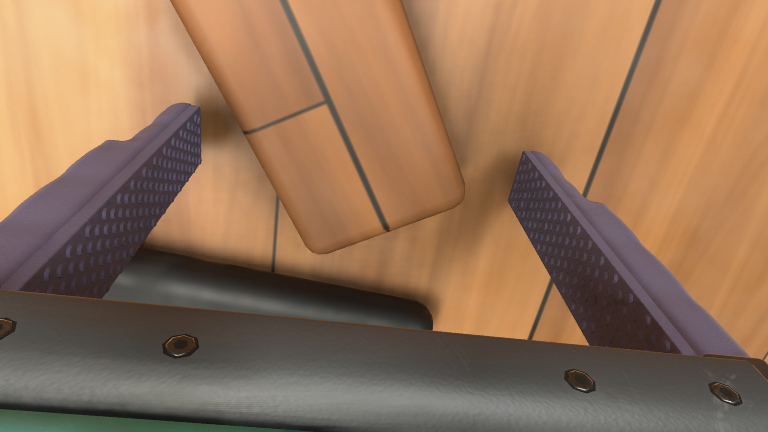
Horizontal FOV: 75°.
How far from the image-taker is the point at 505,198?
0.769 feet

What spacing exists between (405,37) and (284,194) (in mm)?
72

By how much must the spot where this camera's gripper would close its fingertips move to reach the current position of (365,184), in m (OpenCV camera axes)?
(0.002, 0.013, -0.017)

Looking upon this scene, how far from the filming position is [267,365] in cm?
6.9

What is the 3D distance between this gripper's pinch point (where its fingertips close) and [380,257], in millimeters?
61

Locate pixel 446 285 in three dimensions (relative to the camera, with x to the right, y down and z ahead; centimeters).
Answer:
(3.2, 3.5, 25.6)

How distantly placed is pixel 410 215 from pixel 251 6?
92mm

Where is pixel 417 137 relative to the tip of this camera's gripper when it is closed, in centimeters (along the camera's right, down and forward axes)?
(2.1, -0.4, -2.5)

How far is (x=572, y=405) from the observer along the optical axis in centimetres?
7.2

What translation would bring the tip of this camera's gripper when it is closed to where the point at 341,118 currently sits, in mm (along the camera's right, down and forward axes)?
(-6, -10, -29)

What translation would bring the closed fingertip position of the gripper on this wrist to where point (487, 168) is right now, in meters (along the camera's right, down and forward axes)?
(0.055, 0.003, 0.020)

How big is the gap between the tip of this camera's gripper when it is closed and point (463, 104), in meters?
0.048

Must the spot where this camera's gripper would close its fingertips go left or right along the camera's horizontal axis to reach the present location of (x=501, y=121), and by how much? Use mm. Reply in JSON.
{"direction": "right", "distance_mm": 59}

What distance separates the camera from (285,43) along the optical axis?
0.541 feet

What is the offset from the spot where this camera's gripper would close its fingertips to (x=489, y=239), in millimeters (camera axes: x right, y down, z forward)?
(60, 36, 38)

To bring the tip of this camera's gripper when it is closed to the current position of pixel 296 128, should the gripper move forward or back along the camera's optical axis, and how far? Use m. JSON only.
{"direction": "back", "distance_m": 0.028}

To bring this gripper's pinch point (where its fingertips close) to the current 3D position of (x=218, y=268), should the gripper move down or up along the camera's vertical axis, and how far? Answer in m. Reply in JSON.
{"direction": "down", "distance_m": 0.049}

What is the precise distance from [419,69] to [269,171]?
0.215 ft

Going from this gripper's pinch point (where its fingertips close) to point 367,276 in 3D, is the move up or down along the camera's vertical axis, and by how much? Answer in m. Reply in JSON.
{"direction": "down", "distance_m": 0.055}

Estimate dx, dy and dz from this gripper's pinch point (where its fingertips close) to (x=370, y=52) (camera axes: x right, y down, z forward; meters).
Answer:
(0.004, -0.030, -0.039)
